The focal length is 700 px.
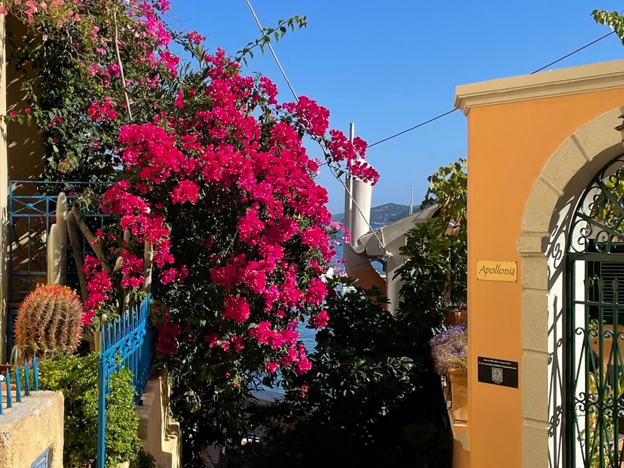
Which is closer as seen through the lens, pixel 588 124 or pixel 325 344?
pixel 588 124

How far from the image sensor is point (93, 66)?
6.85 metres

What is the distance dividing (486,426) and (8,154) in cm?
560

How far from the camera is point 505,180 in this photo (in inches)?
220

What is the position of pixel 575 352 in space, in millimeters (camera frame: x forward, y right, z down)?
(5453, 1996, 899)

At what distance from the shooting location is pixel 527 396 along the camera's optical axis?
212 inches

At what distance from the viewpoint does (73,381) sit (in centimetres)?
430

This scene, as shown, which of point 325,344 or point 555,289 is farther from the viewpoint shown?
point 325,344

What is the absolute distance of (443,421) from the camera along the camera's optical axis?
26.4ft

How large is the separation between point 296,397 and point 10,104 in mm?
4485

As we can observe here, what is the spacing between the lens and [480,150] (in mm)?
5758

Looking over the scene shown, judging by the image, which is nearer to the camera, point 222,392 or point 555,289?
point 555,289

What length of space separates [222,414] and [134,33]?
4133 millimetres

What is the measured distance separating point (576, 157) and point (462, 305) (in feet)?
12.3

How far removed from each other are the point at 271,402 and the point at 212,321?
2563 mm

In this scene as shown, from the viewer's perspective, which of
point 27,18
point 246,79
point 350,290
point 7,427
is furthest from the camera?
point 350,290

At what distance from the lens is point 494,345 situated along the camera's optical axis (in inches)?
222

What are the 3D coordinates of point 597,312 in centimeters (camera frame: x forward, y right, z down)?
(550, 218, 60)

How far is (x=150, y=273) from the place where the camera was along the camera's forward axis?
6.26 meters

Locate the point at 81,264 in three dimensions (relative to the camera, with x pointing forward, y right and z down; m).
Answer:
(6.59, -2.22, 0.29)

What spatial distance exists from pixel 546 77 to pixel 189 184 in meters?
2.90

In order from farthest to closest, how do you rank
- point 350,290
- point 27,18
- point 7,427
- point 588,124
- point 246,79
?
point 350,290 > point 246,79 > point 27,18 > point 588,124 > point 7,427

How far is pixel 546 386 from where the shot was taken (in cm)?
531
